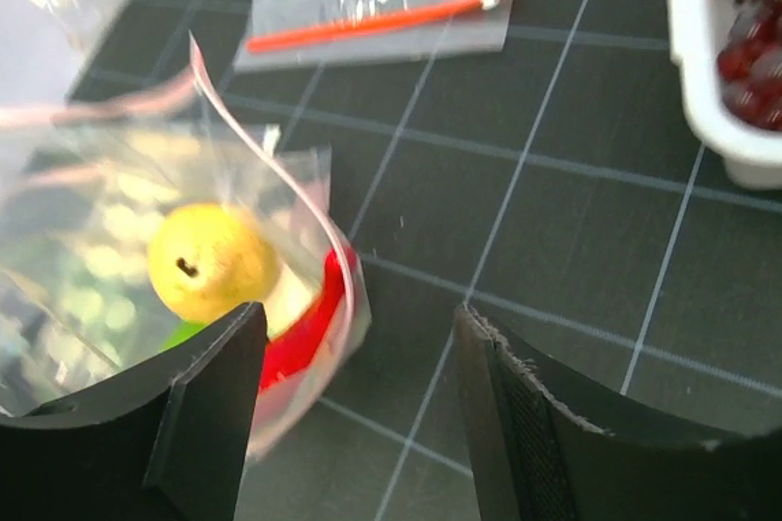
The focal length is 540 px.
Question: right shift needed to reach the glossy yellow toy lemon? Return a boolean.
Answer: False

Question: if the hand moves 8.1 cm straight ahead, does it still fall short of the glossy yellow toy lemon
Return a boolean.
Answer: True

